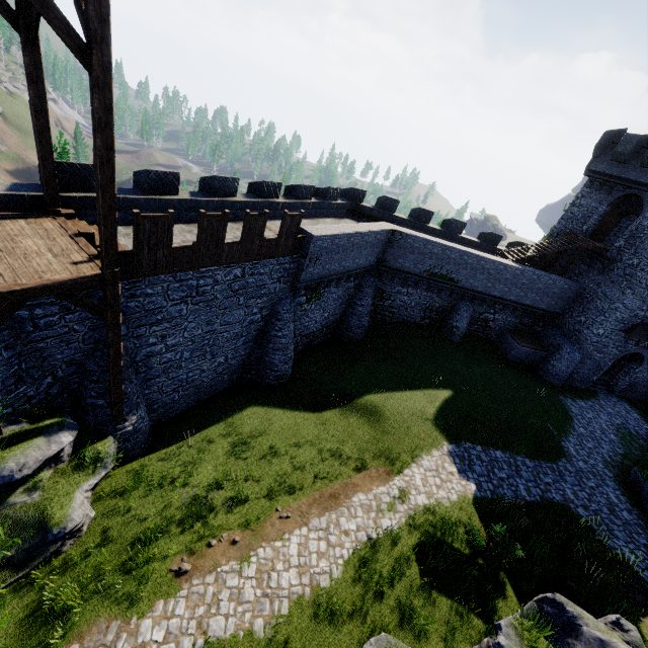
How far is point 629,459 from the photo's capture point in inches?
797

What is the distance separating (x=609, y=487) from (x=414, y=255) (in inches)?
662

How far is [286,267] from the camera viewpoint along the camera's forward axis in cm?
1591

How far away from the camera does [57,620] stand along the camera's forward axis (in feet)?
26.2

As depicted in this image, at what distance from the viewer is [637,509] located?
16.3m

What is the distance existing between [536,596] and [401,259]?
18068 millimetres

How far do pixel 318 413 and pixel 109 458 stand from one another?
978 cm

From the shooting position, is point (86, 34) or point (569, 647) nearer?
point (86, 34)

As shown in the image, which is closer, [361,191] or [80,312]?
[80,312]

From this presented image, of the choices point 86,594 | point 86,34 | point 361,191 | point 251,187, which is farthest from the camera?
point 361,191

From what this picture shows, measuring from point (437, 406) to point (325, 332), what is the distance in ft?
30.4

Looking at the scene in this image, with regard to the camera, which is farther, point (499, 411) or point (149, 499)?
point (499, 411)

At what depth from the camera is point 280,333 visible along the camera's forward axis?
1745 cm

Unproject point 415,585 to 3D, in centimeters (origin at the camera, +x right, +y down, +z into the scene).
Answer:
(298, 852, 1055)

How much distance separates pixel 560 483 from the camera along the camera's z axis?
16.3m

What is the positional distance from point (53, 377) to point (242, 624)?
8979mm

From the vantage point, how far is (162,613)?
827cm

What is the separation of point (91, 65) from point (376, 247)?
1672 centimetres

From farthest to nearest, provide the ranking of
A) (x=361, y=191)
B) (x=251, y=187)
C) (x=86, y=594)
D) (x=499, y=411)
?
(x=361, y=191) > (x=499, y=411) > (x=251, y=187) > (x=86, y=594)

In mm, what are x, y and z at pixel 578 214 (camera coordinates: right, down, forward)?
(21245, -9165, 27031)

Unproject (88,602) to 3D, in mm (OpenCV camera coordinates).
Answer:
(-6028, 7143, 8297)

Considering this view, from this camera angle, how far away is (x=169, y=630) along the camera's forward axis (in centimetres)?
805

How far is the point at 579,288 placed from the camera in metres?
25.1
